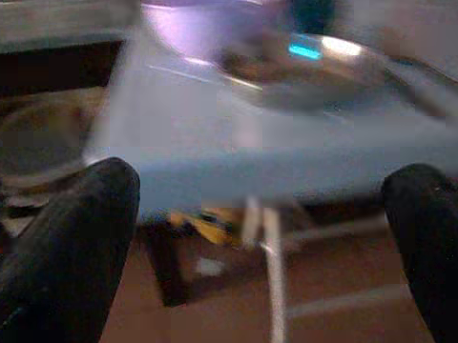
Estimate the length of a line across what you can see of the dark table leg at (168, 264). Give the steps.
Real size ≈ 5.8 cm
Edge pixels: (153, 268), (177, 262)
Apparent size = sqrt((177 - 153)^2 + (268 - 262)^2) = 25 px
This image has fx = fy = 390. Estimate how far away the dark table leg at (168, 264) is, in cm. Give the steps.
Depth = focal length * real size / apparent size = 390 * 5.8 / 25 = 90.5 cm
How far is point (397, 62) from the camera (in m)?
0.396
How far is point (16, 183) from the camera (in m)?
1.006
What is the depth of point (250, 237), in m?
0.943
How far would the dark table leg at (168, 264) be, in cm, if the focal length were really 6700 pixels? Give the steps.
Depth = focal length * real size / apparent size = 6700 * 5.8 / 25 = 1554.4 cm
